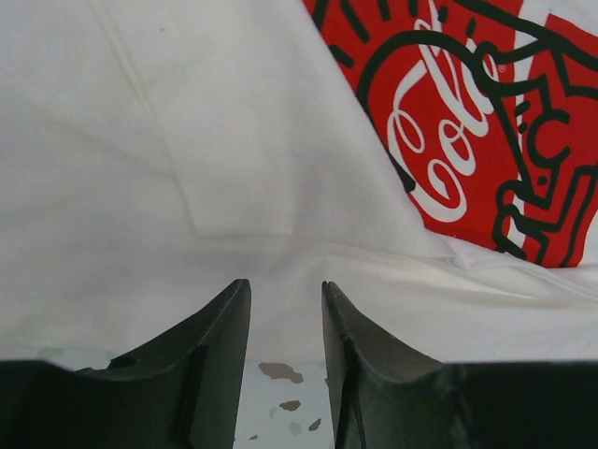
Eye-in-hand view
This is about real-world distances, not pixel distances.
Query: Length of the straight line joining the spot at pixel (359, 166) and the spot at pixel (364, 359)?
Result: 14.7 cm
Query: How far off is the spot at pixel (153, 224) from whoever took this picture?
Result: 18.2 cm
Query: Depth estimate for the spot at pixel (359, 166), please.
Result: 20.4 cm
Query: Give me the depth of the spot at pixel (569, 139).
Result: 25.0 cm
